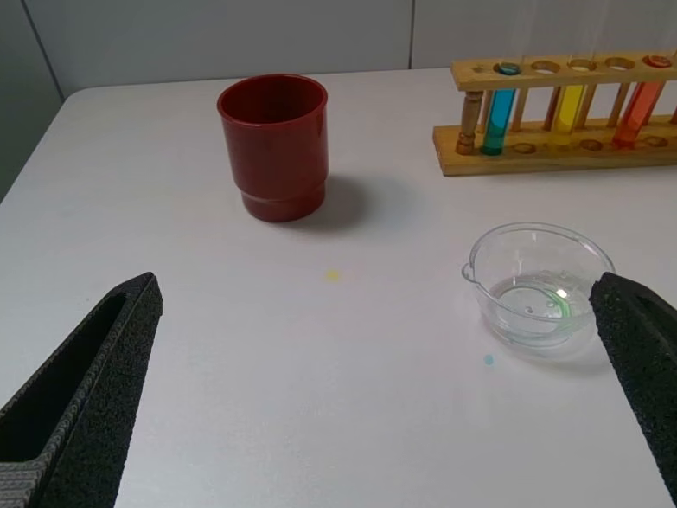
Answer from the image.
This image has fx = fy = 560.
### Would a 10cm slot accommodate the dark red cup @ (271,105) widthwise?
Yes.

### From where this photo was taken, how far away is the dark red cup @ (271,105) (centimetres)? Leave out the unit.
45.1

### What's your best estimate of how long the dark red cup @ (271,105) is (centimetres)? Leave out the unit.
11.5

